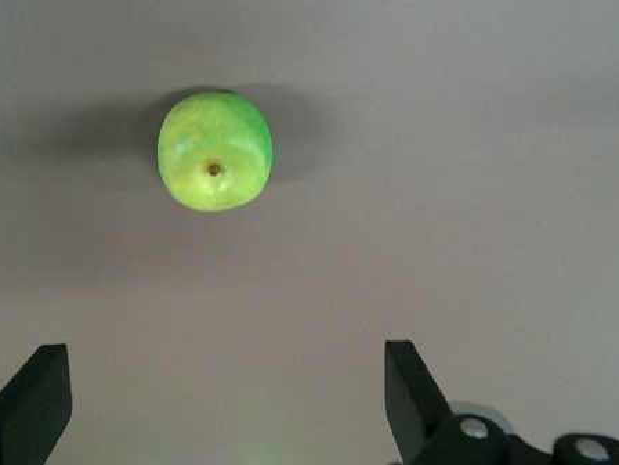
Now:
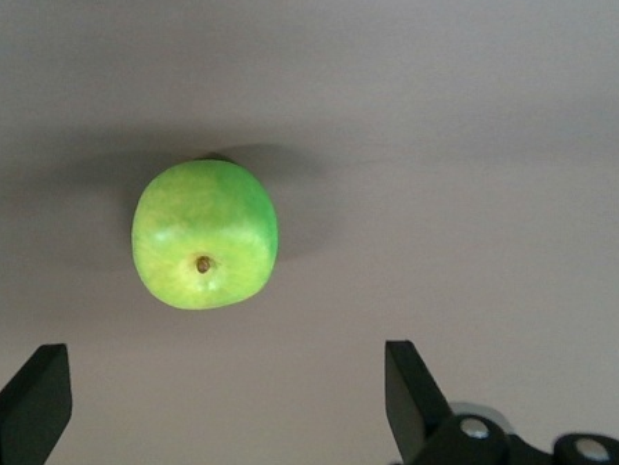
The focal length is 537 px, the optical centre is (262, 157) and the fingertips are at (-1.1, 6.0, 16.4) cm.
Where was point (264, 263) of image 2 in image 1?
[262, 169]
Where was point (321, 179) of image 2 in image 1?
[309, 110]
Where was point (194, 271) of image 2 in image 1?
[206, 175]
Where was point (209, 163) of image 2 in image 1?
[218, 94]
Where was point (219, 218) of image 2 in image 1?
[227, 130]
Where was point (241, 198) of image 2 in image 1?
[243, 117]
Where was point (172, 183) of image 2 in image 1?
[190, 105]
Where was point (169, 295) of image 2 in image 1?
[186, 195]
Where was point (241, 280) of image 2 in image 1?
[243, 182]
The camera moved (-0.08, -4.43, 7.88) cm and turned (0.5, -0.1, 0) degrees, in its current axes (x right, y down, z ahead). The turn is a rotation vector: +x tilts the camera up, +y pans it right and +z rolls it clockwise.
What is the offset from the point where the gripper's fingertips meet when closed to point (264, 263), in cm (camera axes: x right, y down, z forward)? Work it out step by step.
Same point in image 1: (262, 169)
Lens distortion: small
Without the rotation = (262, 169) rotated by (-0.5, 0.1, 0) degrees = (263, 174)
Shift in y = 174 − 263 = -89 px
Pixels from centre = 174 − 157 = 17 px
Depth = (focal length × move down − pixels from centre × move ahead) ÷ shift = (537 × (-4.43) − 17 × 7.88) ÷ (-89) = (-2378.91 − 133.96) ÷ (-89) = -2512.87 ÷ (-89) = 28.2 cm
Right of the camera = (x − centre x) × depth ÷ focal length = (264 − 262) × 28.2 ÷ 537 = 0.1 cm
Down from the camera = (y − centre y) × depth ÷ focal length = (263 − 157) × 28.2 ÷ 537 = 5.6 cm
From the fingertips = (right, down, depth) − fingertips = (0.1, 5.6, 28.2) − (-1.1, 6.0, 16.4) = (1.2, -0.4, 11.8) cm
Is that point where the fingertips would close? no
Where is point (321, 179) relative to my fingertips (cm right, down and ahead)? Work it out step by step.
Same point in image 1: (309, 110)
Lens distortion: small
Without the rotation = (309, 110) rotated by (-0.5, 0.1, 0) degrees = (310, 115)
Shift in y = 115 − 179 = -64 px
Pixels from centre = 115 − 157 = -42 px
Depth = (focal length × move down − pixels from centre × move ahead) ÷ shift = (537 × (-4.43) − (-42) × 7.88) ÷ (-64) = (-2378.91 − (-330.96)) ÷ (-64) = -2047.95 ÷ (-64) = 32.0 cm
Right of the camera = (x − centre x) × depth ÷ focal length = (321 − 262) × 32.0 ÷ 537 = 3.5 cm
Down from the camera = (y − centre y) × depth ÷ focal length = (179 − 157) × 32.0 ÷ 537 = 1.3 cm
From the fingertips = (right, down, depth) − fingertips = (3.5, 1.3, 32.0) − (-1.1, 6.0, 16.4) = (4.6, -4.7, 15.6) cm
Is that point where the fingertips would close? no
